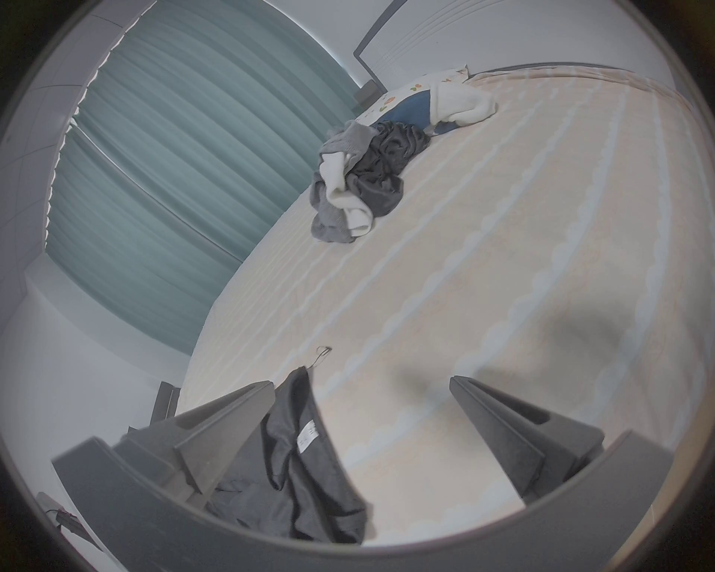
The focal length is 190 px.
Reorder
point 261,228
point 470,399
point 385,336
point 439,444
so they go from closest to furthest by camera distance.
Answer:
point 470,399, point 439,444, point 385,336, point 261,228

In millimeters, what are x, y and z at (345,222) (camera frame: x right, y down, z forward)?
(-20, -106, 313)

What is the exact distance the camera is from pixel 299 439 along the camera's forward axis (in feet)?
0.554

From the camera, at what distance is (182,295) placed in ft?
5.021

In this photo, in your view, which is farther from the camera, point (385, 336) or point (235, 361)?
point (235, 361)

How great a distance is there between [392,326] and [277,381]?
190mm

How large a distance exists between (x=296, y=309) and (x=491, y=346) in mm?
287

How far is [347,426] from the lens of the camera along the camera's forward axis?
5.89 inches

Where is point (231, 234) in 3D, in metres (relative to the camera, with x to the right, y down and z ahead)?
(-1.050, -0.434, 1.415)

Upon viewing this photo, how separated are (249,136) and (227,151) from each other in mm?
192

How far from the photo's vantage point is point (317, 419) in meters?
0.172

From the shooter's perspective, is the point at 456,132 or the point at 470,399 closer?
the point at 470,399

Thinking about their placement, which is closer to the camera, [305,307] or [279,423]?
[279,423]

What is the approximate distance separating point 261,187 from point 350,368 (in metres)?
1.575

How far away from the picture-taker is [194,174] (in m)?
1.049

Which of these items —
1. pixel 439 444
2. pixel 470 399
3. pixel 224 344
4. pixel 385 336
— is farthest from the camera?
pixel 224 344

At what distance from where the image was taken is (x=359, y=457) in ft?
0.414

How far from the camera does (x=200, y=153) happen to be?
985 millimetres

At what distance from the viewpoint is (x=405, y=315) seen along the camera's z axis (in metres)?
0.177

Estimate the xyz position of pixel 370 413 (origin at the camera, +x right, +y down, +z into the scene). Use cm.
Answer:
(1.1, 10.7, 14.5)

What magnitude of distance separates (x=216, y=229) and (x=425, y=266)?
5.739ft

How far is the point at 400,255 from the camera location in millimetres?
224

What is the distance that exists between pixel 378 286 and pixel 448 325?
0.096 m
